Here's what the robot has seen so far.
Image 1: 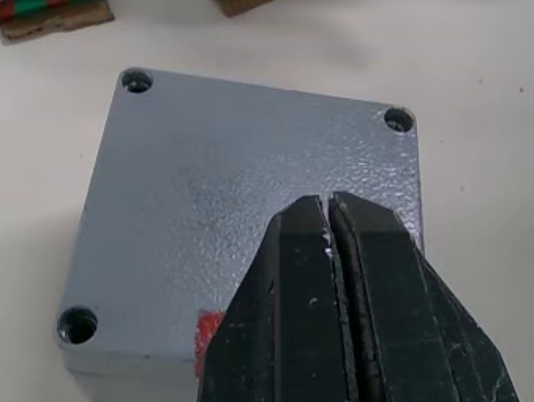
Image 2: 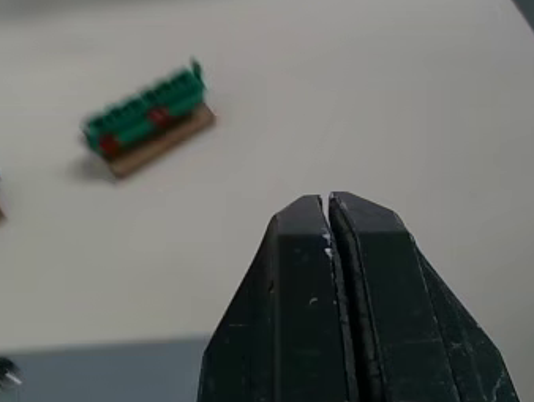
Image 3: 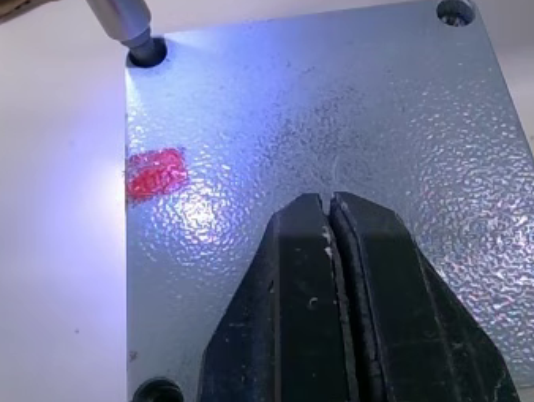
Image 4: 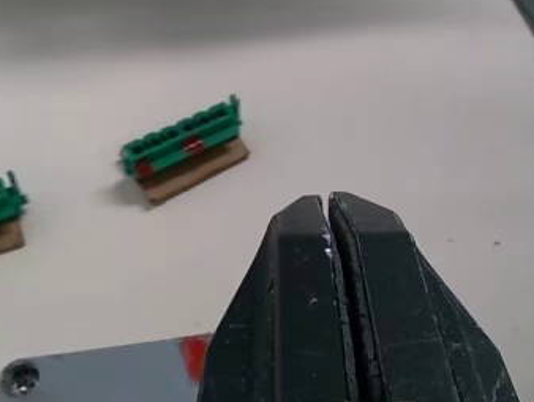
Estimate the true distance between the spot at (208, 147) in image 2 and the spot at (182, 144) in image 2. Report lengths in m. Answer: About 0.01 m, straight-line.
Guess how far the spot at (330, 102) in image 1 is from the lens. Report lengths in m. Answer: It's about 0.15 m away.
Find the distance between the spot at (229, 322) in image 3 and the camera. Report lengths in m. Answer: Maybe 0.07 m.
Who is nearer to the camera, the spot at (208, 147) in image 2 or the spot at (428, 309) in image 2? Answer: The spot at (428, 309) in image 2, I think.
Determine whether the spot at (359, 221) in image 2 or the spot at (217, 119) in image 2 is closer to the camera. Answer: It's the spot at (359, 221) in image 2.
